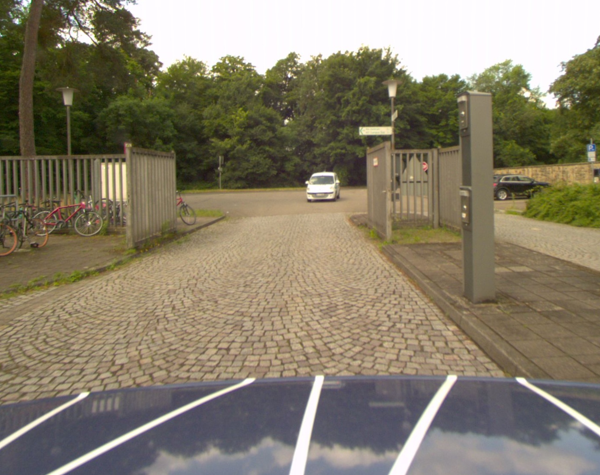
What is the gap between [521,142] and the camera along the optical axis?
68874 mm

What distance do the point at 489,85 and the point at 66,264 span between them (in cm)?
7580

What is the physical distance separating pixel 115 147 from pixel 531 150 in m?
62.9

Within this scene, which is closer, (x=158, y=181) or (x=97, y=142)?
(x=158, y=181)

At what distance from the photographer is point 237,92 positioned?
50.3 meters

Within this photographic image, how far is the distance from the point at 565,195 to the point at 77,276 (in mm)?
14644

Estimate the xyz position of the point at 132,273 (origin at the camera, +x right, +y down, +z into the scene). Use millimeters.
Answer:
(-3059, 609, 7557)

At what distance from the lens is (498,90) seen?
6540cm

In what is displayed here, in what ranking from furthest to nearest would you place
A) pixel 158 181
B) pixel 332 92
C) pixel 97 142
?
pixel 332 92
pixel 97 142
pixel 158 181

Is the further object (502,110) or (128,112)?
(502,110)

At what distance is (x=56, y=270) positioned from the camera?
24.5 ft

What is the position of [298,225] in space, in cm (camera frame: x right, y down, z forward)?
(-3, -46, 1373)

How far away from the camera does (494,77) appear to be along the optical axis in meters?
64.8

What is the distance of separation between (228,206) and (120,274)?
16.8 m

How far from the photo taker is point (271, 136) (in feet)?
163

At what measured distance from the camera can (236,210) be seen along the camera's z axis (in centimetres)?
2061

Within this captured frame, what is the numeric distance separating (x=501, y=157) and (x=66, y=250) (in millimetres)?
73078

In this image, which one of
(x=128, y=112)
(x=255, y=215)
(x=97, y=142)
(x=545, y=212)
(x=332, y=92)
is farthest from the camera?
(x=332, y=92)

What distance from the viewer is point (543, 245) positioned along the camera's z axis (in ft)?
28.0

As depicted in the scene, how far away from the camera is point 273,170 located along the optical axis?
50.5m

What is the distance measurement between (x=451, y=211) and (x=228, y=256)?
18.4 ft

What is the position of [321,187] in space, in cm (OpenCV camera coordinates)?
(133, -306, 2352)

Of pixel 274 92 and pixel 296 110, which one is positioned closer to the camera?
pixel 296 110
